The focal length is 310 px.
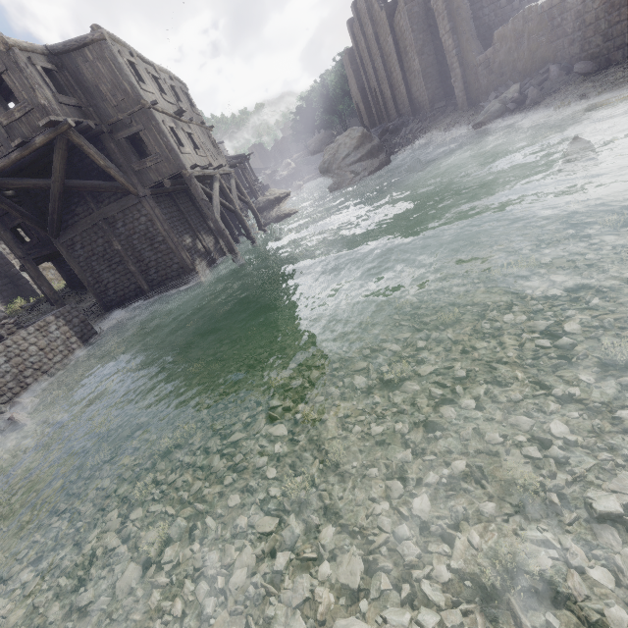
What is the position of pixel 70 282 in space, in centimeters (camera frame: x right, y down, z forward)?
(-1609, -210, 2072)

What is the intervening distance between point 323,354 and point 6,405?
376 inches

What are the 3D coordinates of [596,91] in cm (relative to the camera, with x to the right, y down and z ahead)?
(1012, -797, 1127)

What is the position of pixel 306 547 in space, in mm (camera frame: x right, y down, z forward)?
(-67, 2118, 2854)

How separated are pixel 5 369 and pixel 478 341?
40.3 ft

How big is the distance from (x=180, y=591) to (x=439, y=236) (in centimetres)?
824

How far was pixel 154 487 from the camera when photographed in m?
4.34

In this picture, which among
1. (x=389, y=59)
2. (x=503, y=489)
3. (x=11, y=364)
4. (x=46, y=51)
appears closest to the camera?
(x=503, y=489)

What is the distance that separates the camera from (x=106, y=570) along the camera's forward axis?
3486 millimetres

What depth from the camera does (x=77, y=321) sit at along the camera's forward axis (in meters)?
11.9

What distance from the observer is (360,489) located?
3.16 meters

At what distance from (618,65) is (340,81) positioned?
49453 millimetres

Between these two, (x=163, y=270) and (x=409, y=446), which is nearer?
(x=409, y=446)

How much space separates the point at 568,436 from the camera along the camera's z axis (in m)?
2.73

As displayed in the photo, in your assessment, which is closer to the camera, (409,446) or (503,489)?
(503,489)

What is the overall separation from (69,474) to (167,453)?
2063 mm

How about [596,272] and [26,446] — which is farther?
[26,446]

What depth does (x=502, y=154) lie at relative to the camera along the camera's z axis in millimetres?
11508

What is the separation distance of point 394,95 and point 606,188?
34717mm

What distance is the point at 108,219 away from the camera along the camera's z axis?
14578 mm

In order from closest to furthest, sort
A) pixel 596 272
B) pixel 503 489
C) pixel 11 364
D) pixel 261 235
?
pixel 503 489, pixel 596 272, pixel 11 364, pixel 261 235

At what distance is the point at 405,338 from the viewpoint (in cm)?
494

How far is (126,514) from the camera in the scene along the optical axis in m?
4.10
